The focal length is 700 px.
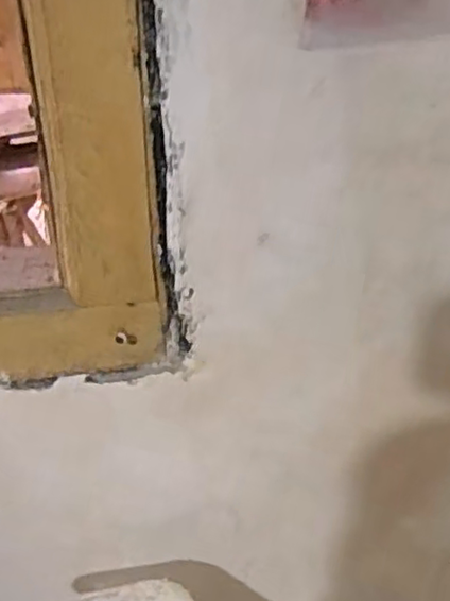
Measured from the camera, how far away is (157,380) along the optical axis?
1.443 feet

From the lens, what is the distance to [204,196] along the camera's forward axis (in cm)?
38.9

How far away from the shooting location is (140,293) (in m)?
0.414

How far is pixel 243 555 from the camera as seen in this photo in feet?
1.695

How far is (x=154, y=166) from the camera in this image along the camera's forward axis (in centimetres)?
37.9

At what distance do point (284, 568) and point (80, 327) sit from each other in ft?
0.838

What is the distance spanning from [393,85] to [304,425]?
0.713 feet

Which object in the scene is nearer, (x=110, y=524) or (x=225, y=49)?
(x=225, y=49)

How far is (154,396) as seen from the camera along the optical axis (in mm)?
443

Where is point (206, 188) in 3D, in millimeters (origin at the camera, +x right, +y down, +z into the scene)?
(-10, -60, 387)

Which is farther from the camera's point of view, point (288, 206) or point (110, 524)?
point (110, 524)

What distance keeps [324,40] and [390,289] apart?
15.1 cm

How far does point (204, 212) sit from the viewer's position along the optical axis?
15.47 inches

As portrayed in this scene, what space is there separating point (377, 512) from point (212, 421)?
0.156 m

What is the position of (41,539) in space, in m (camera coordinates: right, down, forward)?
(-0.133, 0.173, 0.489)

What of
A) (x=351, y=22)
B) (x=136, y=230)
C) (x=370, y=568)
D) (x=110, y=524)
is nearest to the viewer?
(x=351, y=22)

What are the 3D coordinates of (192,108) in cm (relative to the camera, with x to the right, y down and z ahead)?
(-1.7, -9.6, 36.8)

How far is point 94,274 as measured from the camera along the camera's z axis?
15.85 inches

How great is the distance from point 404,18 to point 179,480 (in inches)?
12.21

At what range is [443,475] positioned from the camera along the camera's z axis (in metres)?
0.508

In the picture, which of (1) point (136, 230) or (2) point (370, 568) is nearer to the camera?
(1) point (136, 230)

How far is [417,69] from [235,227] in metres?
0.122

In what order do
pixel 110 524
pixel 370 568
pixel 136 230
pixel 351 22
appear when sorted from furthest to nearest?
pixel 370 568 > pixel 110 524 > pixel 136 230 > pixel 351 22
